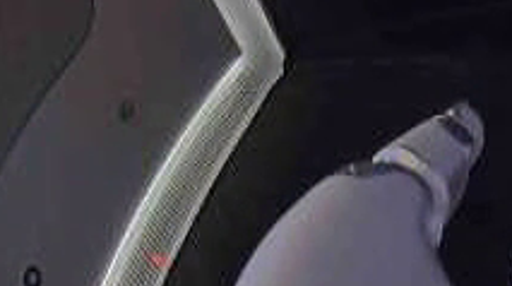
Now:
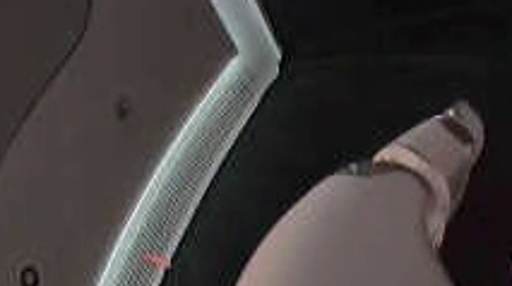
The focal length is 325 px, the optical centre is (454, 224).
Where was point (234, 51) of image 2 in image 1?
[237, 53]
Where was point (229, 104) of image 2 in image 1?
[232, 105]
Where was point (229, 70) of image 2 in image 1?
[232, 72]
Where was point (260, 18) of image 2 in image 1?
[263, 18]
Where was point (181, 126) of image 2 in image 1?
[184, 127]
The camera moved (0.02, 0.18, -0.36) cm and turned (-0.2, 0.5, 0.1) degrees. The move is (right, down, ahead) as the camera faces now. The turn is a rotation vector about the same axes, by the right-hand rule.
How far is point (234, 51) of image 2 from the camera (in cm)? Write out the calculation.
In image 1: (237, 53)
Lens distortion: too large to triangulate
Depth by eye ~ 112.1 cm
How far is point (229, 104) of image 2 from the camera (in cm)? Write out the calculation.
In image 1: (232, 105)
Lens distortion: too large to triangulate
Depth by eye ~ 107.1 cm
